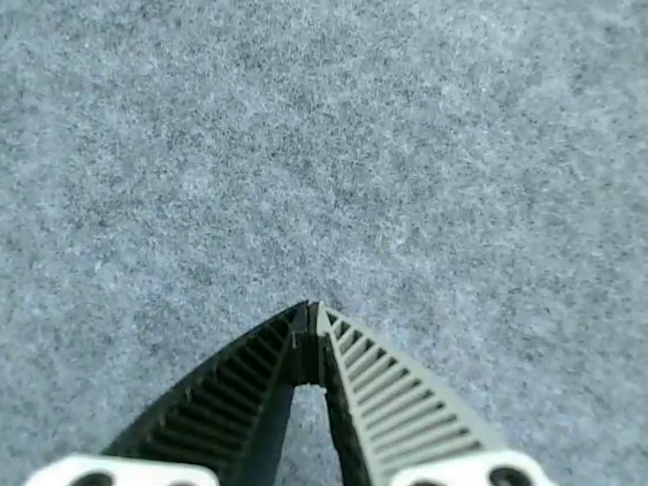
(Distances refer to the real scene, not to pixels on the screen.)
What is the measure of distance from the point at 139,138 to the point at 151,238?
0.089 ft

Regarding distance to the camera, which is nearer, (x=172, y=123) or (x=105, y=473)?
(x=105, y=473)

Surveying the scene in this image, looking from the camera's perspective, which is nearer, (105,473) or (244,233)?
(105,473)

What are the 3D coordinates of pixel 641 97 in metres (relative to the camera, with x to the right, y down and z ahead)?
(0.083, -0.038, 0.137)

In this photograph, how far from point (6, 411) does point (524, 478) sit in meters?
0.121

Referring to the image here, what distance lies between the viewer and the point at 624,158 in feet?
0.443

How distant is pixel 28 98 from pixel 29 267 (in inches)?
1.79

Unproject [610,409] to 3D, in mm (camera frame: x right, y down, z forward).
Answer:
(70, 40, 128)

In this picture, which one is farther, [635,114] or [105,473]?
[635,114]

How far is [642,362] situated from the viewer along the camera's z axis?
0.130 m

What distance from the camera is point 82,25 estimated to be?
14.3cm

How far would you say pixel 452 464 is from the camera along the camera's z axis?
75 millimetres

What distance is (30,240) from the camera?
0.136 metres

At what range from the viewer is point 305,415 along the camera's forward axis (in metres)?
0.126

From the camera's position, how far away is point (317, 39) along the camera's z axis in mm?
140

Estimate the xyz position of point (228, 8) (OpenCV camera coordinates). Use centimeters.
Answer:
(-2.6, -6.4, 14.2)

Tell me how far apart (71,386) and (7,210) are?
1.91 inches

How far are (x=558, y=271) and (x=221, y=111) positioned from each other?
9.6 centimetres

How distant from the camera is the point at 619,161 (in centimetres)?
13.5

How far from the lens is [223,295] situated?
133mm

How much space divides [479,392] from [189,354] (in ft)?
0.237
